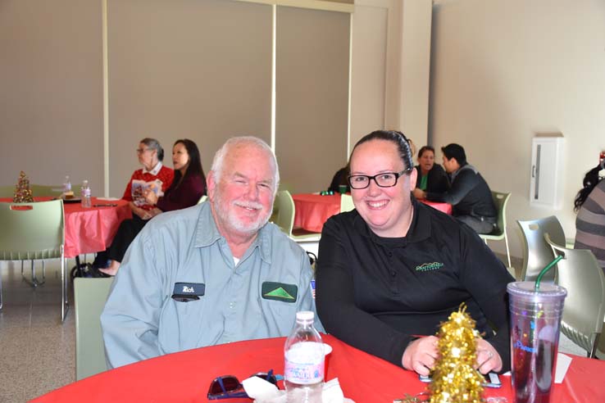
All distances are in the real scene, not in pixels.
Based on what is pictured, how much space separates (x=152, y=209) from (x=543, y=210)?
4640 millimetres

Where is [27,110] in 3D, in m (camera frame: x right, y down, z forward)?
(-3.57, -1.18, 7.50)

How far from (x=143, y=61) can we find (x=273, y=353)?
7.22 meters

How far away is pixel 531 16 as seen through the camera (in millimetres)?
7320

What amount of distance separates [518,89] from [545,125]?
700 mm

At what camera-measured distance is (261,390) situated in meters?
1.22

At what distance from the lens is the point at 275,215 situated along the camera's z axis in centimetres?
682

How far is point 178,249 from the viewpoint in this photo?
1989 mm

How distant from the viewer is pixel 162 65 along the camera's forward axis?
8.15m

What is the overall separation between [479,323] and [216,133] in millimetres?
6970

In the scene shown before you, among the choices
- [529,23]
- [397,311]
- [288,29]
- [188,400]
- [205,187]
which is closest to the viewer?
[188,400]

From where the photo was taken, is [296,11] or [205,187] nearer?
[205,187]

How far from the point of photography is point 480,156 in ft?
26.7

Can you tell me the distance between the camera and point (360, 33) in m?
9.39

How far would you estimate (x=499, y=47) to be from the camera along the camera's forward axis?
7.82 metres

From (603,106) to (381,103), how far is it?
12.7 feet

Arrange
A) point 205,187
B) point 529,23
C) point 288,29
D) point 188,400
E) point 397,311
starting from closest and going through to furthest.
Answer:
point 188,400 → point 397,311 → point 205,187 → point 529,23 → point 288,29

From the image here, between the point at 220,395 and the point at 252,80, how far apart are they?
309 inches

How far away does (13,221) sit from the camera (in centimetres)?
479

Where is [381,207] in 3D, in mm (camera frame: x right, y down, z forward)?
(268, 21, 1959)

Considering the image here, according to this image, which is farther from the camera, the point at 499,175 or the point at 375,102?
the point at 375,102

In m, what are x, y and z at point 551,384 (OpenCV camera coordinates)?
(0.50, 0.37, 1.17)
